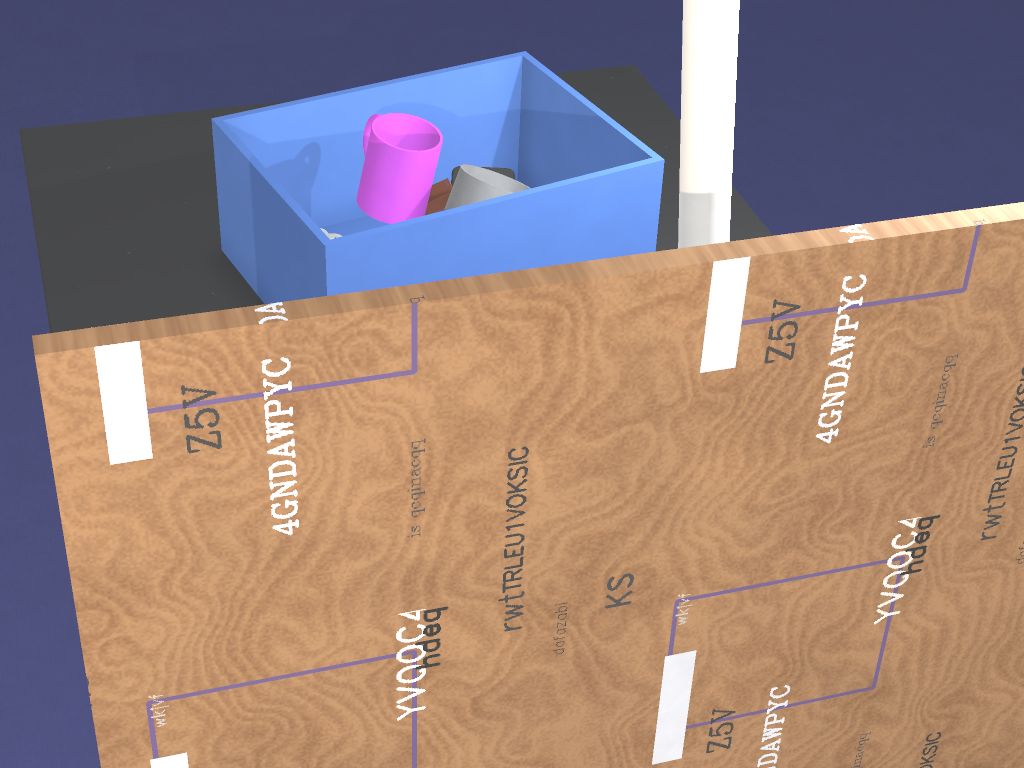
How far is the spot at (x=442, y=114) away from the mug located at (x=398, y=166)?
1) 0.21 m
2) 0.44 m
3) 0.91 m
1
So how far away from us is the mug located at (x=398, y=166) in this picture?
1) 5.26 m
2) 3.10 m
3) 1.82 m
3
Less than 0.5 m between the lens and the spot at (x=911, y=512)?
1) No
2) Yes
1
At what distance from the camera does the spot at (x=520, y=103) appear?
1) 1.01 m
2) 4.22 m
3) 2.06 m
3
